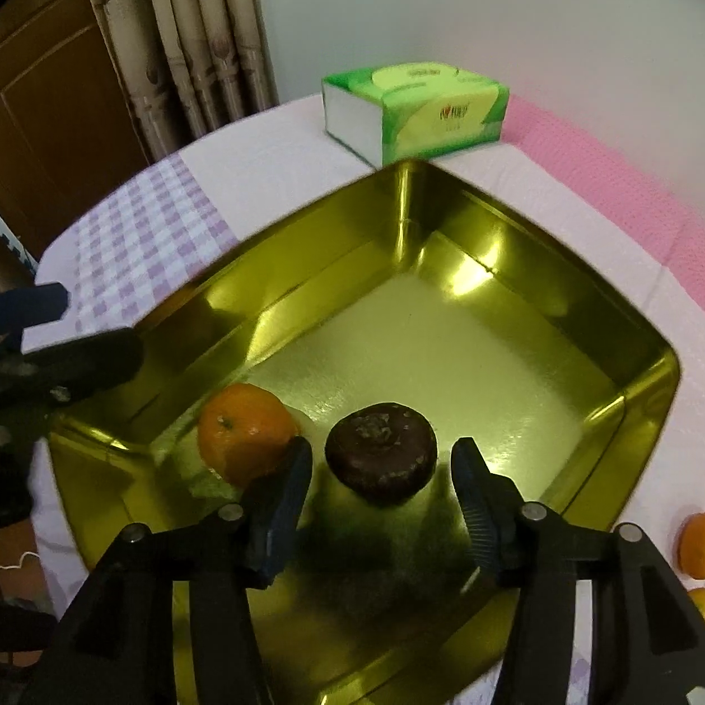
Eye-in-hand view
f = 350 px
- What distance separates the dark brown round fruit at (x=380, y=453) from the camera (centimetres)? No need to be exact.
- 11 cm
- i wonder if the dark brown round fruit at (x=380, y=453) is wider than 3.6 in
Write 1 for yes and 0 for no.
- 0
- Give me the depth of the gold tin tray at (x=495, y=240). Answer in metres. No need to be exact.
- 0.16 m
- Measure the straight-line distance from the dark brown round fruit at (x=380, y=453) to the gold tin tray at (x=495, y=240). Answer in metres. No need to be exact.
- 0.12 m
